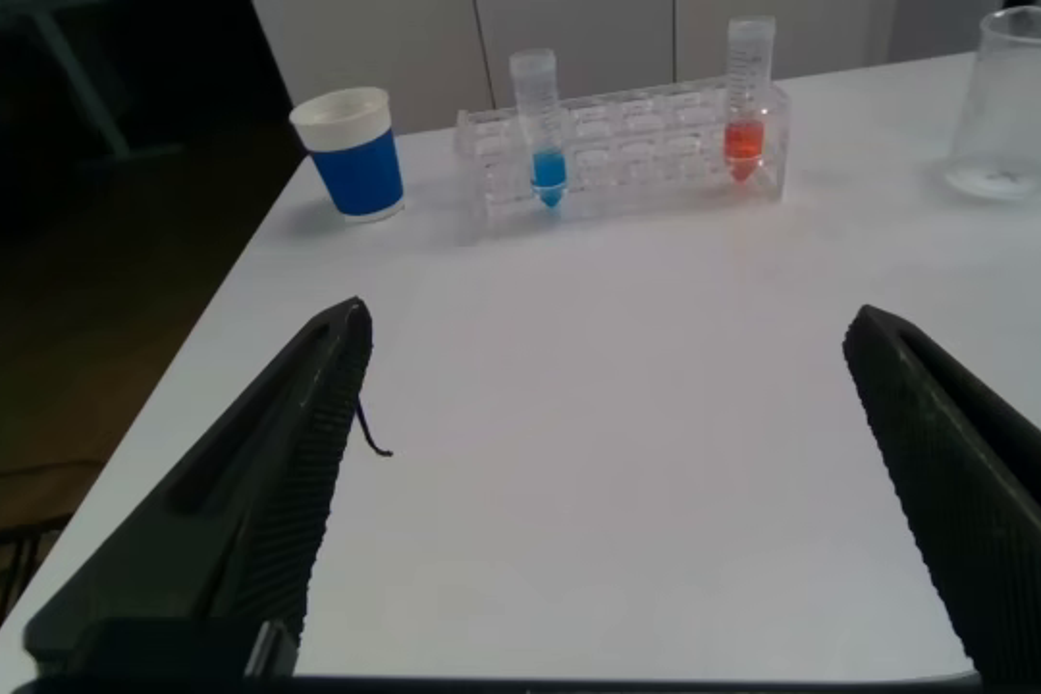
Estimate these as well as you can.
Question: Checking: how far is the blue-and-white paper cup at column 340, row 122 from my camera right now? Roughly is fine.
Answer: About 46 cm.

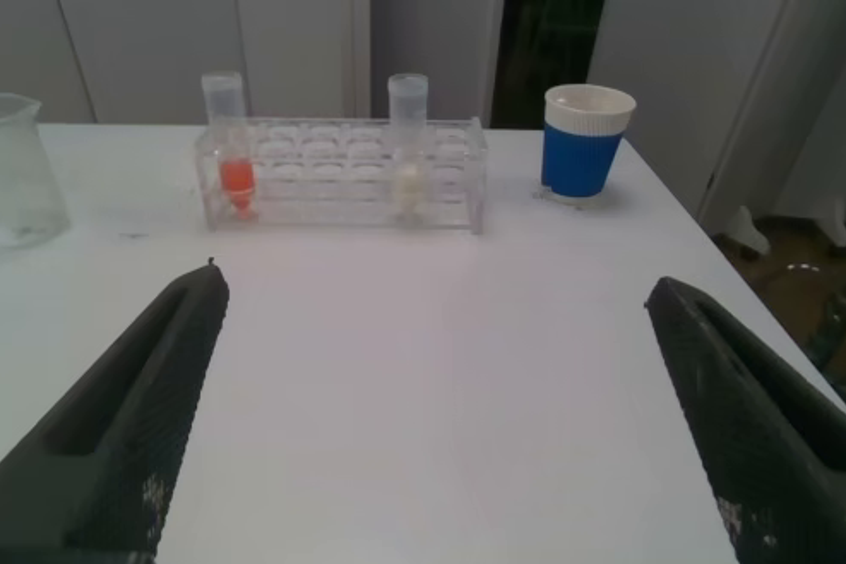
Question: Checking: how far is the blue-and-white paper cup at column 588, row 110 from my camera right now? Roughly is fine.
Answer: About 51 cm.

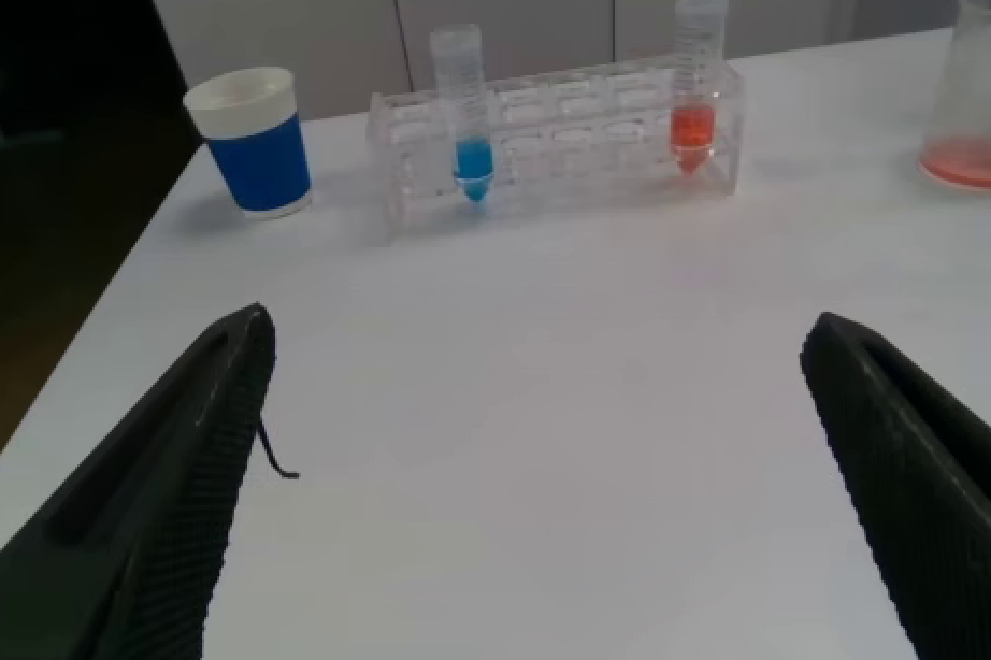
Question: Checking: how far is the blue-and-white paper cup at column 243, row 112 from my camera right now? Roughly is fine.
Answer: About 47 cm.

